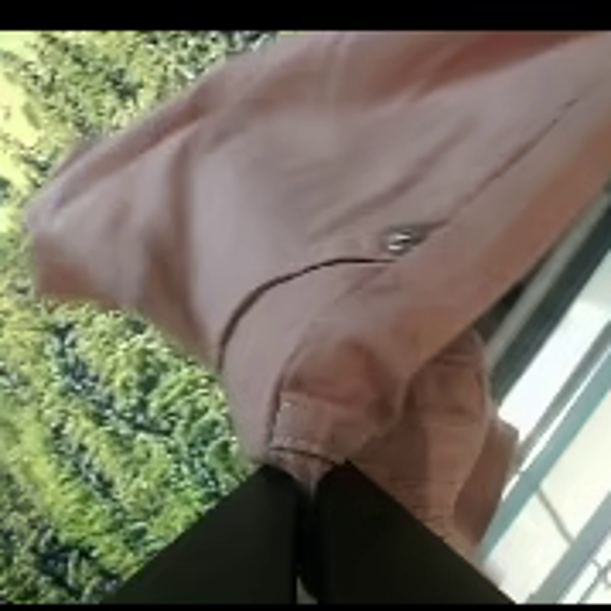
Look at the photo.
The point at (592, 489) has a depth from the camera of 20.6 inches.
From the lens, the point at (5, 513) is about 20.7 inches away.
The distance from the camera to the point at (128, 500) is 20.5 inches.
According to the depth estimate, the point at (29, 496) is 20.6 inches from the camera.
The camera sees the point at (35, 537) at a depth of 20.6 inches.
